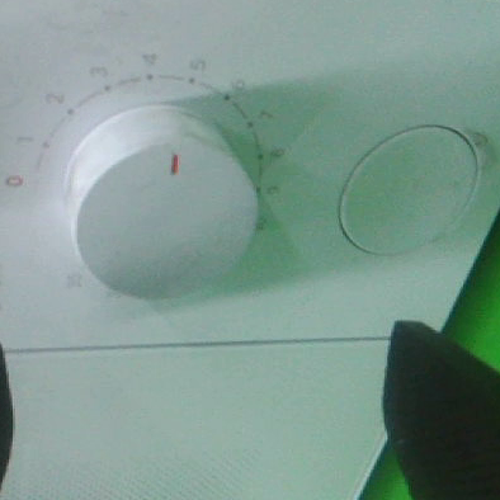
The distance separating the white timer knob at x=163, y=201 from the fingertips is three centimetres.
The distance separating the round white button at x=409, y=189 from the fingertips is seven centimetres.
